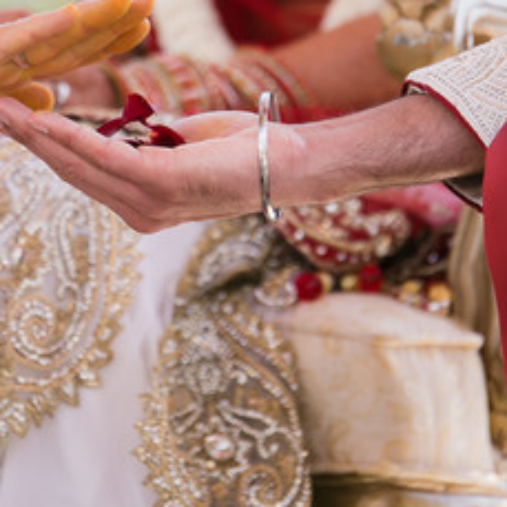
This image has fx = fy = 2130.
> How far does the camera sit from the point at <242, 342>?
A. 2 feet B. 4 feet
B.
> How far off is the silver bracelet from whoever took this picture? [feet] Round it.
4 feet
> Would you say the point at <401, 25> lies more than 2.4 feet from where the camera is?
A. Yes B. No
A.
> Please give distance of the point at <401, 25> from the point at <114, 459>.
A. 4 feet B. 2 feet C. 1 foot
C.
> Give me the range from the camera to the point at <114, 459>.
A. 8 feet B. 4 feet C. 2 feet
B.
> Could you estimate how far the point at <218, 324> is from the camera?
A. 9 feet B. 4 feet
B.
